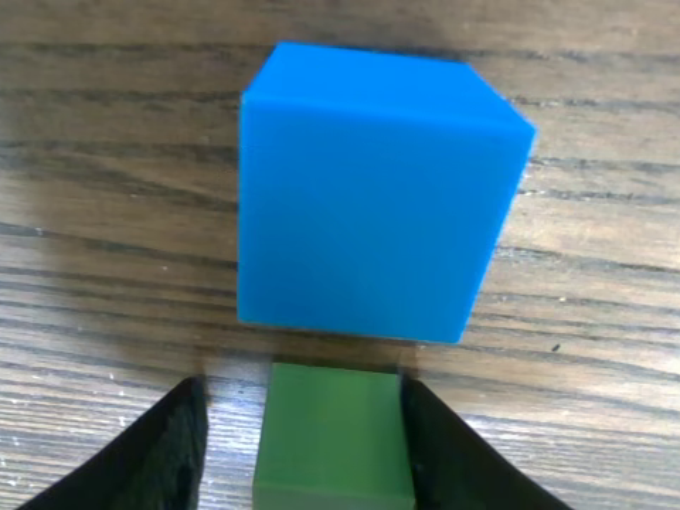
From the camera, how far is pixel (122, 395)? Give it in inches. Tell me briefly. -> About 3.9 inches.
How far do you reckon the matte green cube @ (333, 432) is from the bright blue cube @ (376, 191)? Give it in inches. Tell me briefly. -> Estimated: 2.0 inches.
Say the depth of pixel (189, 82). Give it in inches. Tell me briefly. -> I'd estimate 2.6 inches.
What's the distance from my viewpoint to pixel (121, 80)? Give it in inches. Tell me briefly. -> Roughly 2.6 inches.
